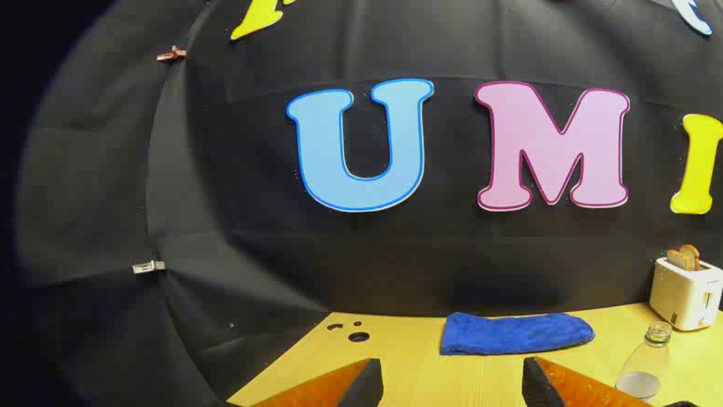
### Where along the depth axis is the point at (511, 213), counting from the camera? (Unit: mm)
about 601 mm

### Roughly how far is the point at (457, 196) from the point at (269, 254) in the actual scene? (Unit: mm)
about 538 mm

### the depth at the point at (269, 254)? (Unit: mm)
about 816 mm

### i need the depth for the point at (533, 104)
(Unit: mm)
about 537 mm

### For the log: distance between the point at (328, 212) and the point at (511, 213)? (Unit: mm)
about 430 mm

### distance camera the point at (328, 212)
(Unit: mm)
about 734 mm

